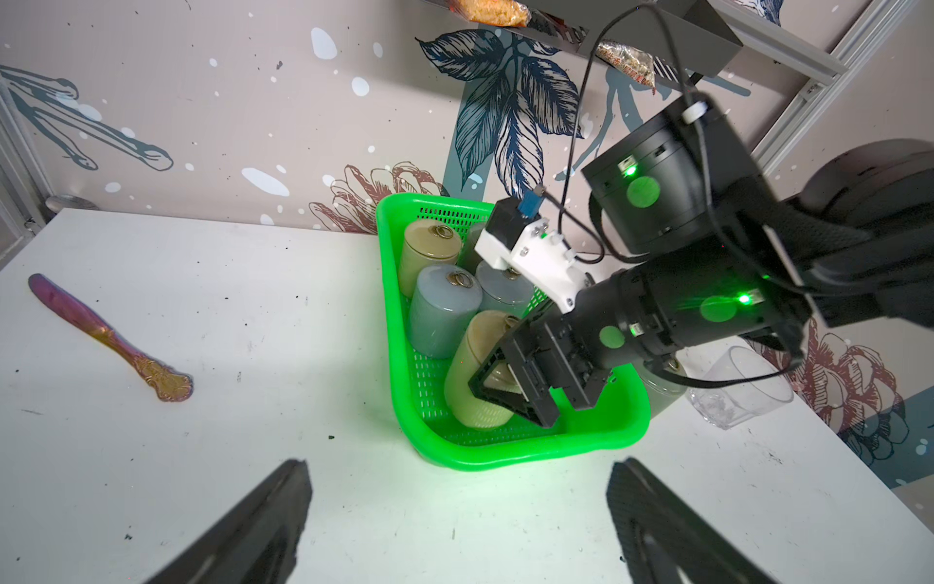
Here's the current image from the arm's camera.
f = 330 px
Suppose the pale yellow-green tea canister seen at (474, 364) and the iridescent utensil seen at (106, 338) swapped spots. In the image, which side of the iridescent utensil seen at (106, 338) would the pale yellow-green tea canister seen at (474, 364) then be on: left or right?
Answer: Left.
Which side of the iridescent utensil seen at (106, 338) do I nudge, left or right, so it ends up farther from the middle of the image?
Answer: Right.
